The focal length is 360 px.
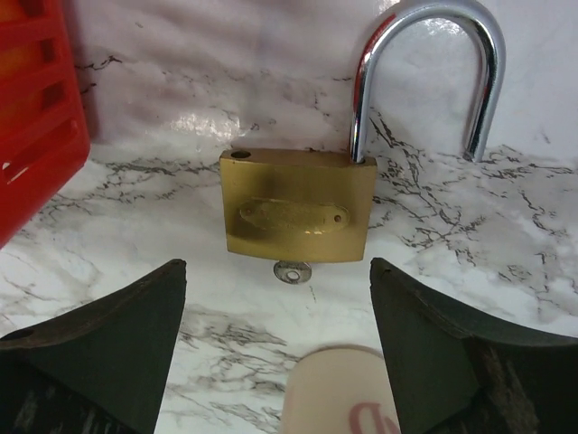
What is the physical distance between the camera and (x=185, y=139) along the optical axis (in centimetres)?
16.2

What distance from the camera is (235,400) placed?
0.271 metres

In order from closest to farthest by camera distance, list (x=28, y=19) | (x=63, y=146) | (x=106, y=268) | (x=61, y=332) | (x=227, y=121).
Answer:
(x=61, y=332) < (x=28, y=19) < (x=63, y=146) < (x=227, y=121) < (x=106, y=268)

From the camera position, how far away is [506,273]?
0.181 metres

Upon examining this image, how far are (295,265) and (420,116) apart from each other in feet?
0.305

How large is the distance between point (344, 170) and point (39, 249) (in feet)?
0.615

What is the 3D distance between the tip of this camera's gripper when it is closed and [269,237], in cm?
2.2

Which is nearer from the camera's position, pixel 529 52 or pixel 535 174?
pixel 529 52

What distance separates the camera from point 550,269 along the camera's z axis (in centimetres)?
17.7

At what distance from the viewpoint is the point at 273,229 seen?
0.540 ft

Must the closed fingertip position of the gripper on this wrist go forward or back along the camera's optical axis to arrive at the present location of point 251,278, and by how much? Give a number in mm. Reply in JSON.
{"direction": "forward", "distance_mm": 53}

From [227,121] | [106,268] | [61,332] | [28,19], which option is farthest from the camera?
[106,268]

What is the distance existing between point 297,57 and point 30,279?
8.52 inches

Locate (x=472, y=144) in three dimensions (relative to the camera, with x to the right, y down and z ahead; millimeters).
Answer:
(76, -31, 148)

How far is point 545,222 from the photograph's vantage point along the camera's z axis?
0.164 m

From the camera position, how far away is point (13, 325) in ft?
0.830

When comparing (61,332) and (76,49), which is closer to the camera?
(61,332)

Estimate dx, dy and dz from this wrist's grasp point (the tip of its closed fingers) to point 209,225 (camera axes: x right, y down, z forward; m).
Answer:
(-0.037, -0.016, 0.037)

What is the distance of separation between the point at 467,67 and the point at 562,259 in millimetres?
109

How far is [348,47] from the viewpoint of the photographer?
5.30 inches

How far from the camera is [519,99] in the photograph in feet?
0.450

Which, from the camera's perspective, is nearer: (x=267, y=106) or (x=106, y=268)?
(x=267, y=106)

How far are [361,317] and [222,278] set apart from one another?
0.278ft

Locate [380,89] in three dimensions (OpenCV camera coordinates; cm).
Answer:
(3.6, -5.2, 14.1)

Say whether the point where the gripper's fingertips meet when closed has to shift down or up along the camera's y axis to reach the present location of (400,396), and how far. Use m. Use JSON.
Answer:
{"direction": "down", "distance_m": 0.035}

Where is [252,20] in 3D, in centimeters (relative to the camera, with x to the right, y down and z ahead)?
(-1.5, -7.5, 13.3)

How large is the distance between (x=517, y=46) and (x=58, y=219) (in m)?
0.232
